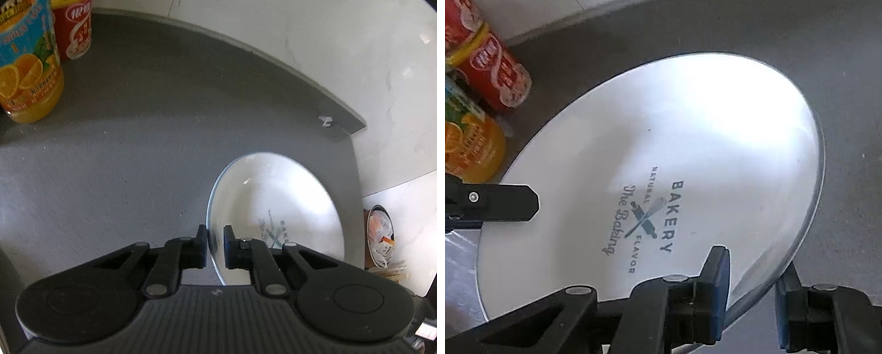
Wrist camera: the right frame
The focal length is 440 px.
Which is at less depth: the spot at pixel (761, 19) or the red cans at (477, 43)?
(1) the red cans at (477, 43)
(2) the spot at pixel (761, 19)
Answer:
2
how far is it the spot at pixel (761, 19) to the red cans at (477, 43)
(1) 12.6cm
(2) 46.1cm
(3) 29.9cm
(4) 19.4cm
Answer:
3
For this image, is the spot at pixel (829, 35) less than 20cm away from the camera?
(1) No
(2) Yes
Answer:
1
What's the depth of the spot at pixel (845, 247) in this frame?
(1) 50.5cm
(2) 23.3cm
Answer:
2
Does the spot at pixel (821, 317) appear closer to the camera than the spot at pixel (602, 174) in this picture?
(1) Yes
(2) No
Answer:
1
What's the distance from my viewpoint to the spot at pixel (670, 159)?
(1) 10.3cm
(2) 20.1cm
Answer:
2
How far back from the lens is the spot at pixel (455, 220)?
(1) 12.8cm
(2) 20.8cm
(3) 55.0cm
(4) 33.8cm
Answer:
2
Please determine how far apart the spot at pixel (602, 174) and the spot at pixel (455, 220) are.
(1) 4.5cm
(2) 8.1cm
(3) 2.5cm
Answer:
2
